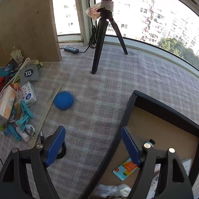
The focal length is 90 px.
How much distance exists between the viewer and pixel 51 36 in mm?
226

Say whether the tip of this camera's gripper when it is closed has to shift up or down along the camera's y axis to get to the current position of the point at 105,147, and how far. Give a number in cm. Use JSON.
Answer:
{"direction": "down", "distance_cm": 6.6}

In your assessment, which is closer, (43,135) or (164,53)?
(43,135)

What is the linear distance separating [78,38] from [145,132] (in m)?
0.43

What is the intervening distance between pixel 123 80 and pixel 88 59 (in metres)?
0.14

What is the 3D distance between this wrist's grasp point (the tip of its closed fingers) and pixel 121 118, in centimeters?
10.8

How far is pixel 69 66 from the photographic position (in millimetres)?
291

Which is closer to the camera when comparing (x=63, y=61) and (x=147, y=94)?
(x=147, y=94)

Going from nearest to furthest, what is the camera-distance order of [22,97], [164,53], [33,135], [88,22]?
[33,135]
[22,97]
[88,22]
[164,53]

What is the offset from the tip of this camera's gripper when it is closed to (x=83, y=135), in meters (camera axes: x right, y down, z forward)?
(-0.027, 0.043, 0.072)

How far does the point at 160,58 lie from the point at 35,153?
47.8 cm

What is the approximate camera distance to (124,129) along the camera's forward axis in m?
0.10

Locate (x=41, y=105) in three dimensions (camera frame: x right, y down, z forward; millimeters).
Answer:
(-164, 17, 230)

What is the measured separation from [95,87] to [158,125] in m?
0.20

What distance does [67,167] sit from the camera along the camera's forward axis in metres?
0.17

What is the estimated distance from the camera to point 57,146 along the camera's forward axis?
8.0 centimetres

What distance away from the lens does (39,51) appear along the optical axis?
27.0cm

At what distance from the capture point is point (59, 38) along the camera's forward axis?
354 millimetres

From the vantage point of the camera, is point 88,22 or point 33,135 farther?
point 88,22

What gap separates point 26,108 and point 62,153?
15.5cm

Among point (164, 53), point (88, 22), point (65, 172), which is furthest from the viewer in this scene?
point (164, 53)

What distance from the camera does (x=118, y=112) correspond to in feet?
0.73

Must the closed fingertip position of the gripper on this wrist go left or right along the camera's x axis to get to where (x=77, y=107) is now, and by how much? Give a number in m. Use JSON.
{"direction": "left", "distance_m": 0.046}

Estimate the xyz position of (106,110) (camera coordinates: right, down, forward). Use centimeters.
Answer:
(1.8, 2.6, 22.7)

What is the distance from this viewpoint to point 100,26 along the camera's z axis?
0.19 metres

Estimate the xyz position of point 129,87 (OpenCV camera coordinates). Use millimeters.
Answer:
(85, -34, 255)

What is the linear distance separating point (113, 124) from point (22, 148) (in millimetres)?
267
